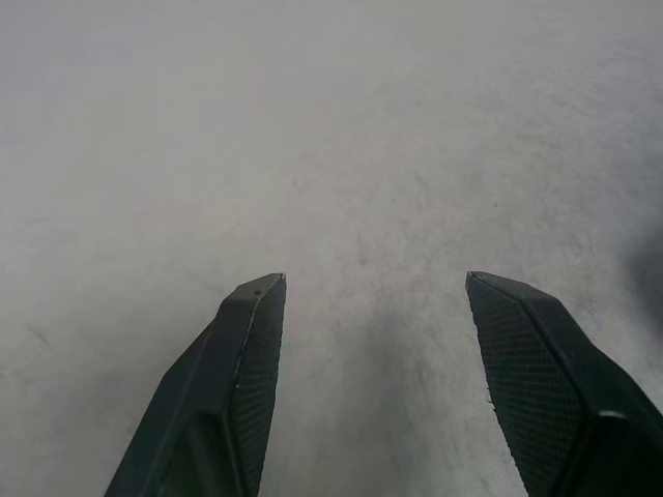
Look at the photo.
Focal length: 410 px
Ranking the point at (110, 295) and the point at (593, 358) by depth, the farther comes out as the point at (110, 295).
Along the camera's viewing axis, the point at (661, 153) is 18.7 centimeters out.
The depth of the point at (296, 150) is 18.9 centimeters.
The additional distance from the camera to the point at (484, 186), beyond the point at (460, 460), is 6.4 centimeters.
